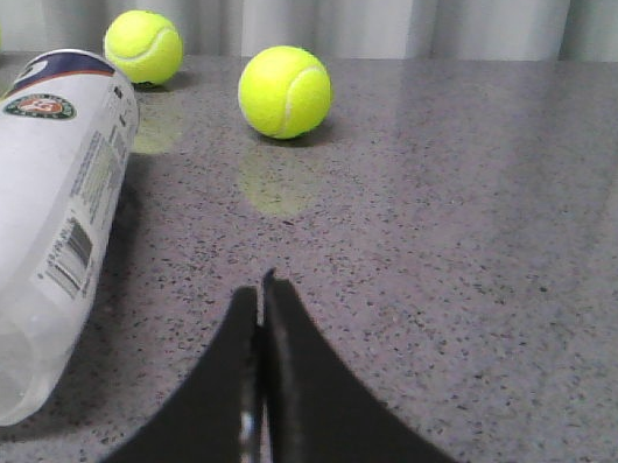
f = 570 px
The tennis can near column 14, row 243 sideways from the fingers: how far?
Left: 3.0 inches

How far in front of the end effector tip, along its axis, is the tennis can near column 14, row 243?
2.3 inches

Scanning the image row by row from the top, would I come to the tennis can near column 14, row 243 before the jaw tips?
Yes

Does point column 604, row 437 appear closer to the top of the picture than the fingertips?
No

